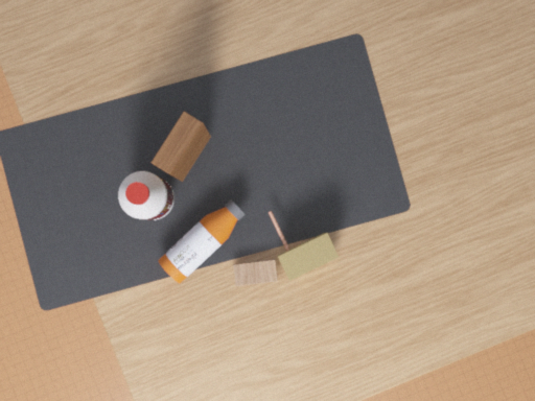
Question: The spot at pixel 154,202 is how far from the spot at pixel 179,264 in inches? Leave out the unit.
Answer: 4

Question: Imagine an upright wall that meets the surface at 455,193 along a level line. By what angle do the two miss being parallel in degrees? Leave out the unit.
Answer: 90

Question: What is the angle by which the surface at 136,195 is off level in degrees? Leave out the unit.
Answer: 0

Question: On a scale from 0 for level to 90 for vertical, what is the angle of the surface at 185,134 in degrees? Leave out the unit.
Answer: 0

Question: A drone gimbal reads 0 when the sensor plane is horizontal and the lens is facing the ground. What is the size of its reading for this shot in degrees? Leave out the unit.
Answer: 2

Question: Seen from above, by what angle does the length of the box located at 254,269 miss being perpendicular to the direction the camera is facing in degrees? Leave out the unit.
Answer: 7

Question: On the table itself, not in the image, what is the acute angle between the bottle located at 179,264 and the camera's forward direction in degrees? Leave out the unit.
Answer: 46

